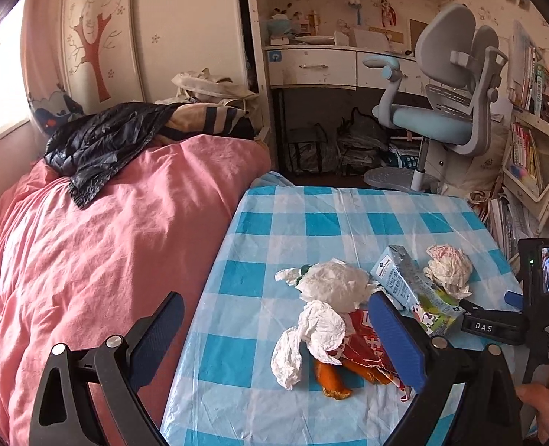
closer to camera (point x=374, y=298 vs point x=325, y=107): Point x=374, y=298
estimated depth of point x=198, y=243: 0.33 m
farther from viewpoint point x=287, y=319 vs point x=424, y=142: Point x=424, y=142
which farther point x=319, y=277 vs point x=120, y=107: Point x=120, y=107
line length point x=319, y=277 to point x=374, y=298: 0.13 m
